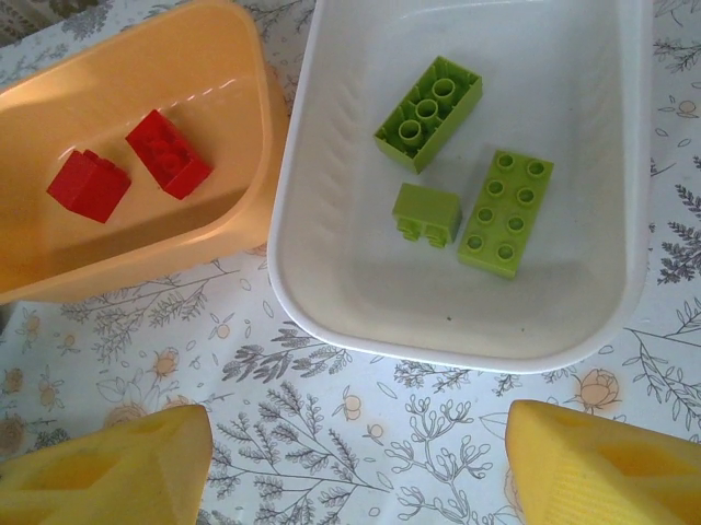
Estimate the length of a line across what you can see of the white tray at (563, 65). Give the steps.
Real size ≈ 16.2 cm
Edges: (282, 179), (647, 188)
Size in the image = √((647 - 282)² + (188 - 179)²) = 365 px
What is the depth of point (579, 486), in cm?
6.5
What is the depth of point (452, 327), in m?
0.238
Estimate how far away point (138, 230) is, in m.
0.319
